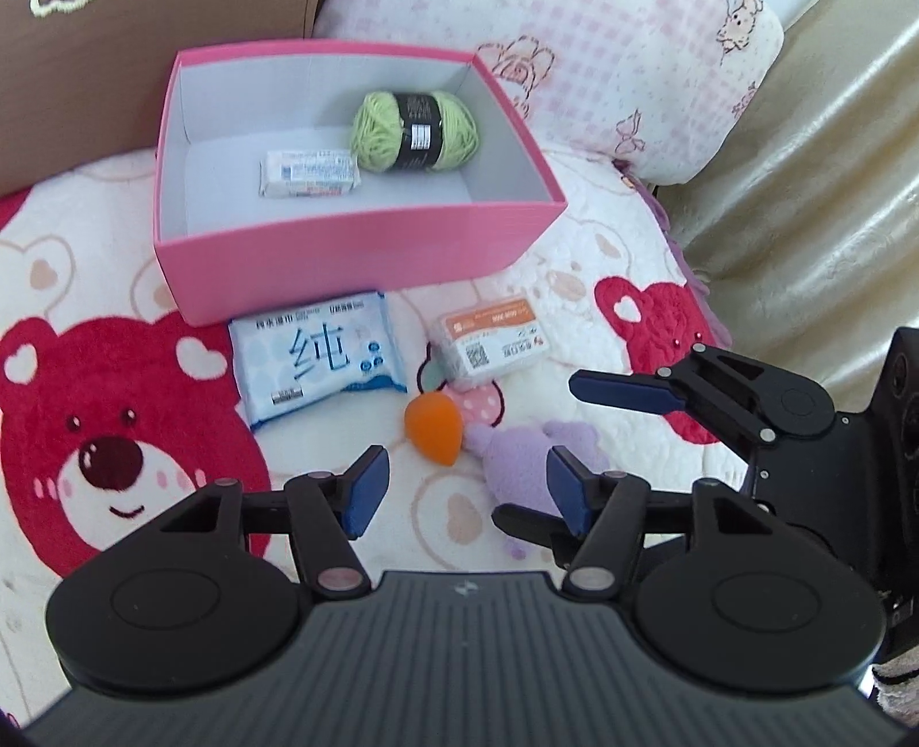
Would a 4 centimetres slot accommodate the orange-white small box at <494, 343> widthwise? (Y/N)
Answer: N
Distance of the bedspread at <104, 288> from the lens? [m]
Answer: around 0.254 metres
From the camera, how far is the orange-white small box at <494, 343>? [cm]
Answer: around 34.2 centimetres
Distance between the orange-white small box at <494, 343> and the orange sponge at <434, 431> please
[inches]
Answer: around 3.5 inches
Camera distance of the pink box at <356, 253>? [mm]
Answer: around 278 millimetres
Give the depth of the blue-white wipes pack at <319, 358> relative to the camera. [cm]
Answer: around 29.7 centimetres
